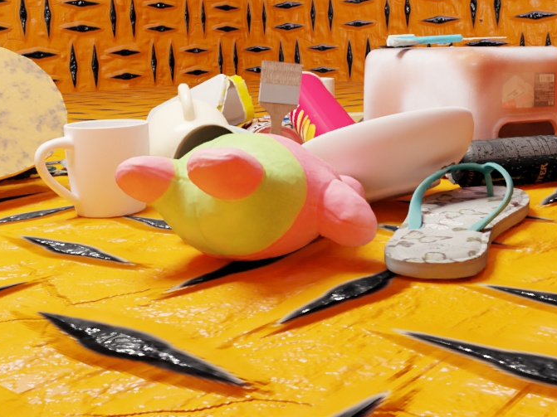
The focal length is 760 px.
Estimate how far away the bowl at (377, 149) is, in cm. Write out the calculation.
Edges: (309, 151), (472, 114)
Physical size ≈ 16.3 cm
Size in pixels = sqrt((472 - 309)^2 + (151 - 114)^2) = 167 px
Depth = focal length * physical size / size in pixels = 760 * 16.3 / 167 = 74.2 cm
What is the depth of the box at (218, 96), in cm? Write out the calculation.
Edges: (191, 98), (251, 98)
Physical size ≈ 7.9 cm
Size in pixels = 251 - 191 = 60 px
Depth = focal length * physical size / size in pixels = 760 * 7.9 / 60 = 100.1 cm
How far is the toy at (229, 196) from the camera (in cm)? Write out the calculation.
Edges: (116, 170), (375, 231)
Physical size ≈ 20.8 cm
Size in pixels = sqrt((375 - 116)^2 + (231 - 170)^2) = 266 px
Depth = focal length * physical size / size in pixels = 760 * 20.8 / 266 = 59.4 cm
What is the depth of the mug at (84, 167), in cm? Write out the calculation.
Edges: (34, 153), (149, 153)
Physical size ≈ 11.2 cm
Size in pixels = 149 - 34 = 115 px
Depth = focal length * physical size / size in pixels = 760 * 11.2 / 115 = 74.0 cm
